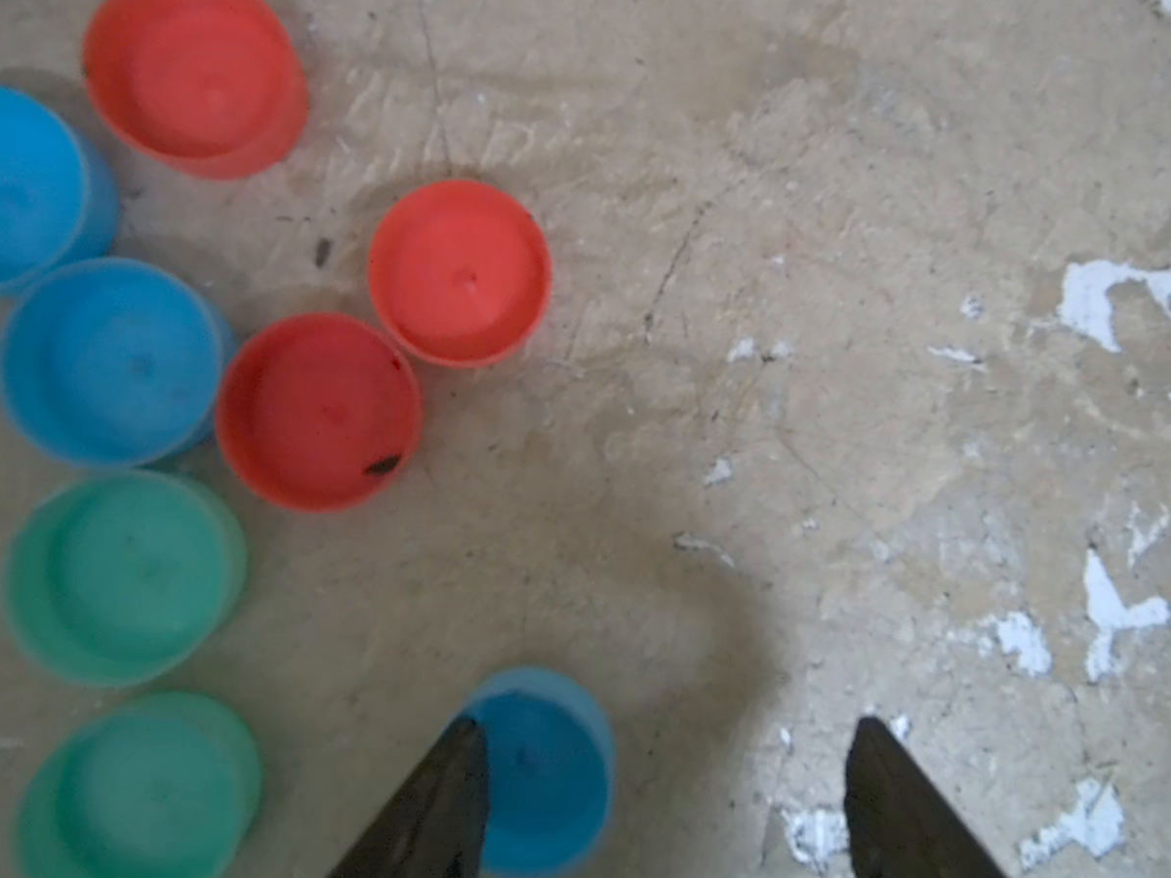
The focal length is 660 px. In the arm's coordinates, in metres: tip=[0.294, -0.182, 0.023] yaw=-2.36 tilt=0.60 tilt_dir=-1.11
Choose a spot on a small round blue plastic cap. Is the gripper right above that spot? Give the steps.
Small round blue plastic cap: at (535, 711)
Where the gripper would land: (656, 723)
Error right in the image: about -0.019 m
Error up in the image: about 0.003 m
Image right, in the arm's axes = (cos(yaw), sin(yaw)) = (cos(-2.36), sin(-2.36)) = (-0.710, -0.704)
Image up, in the arm's axes = (-sin(yaw), cos(yaw)) = (0.704, -0.710)
Move = error right * image right + error up * image up = -0.019 * (-0.710, -0.704) + 0.003 * (0.704, -0.710) = (0.016, 0.011) m
Target = tip + move = (0.294, -0.182) + (0.016, 0.011) = (0.310, -0.171) m
Length of the move = sqrt(0.016^2 + 0.011^2) = 0.019 m
Lined up (within 0.02 m)? 0.019 < 0.02, so yes
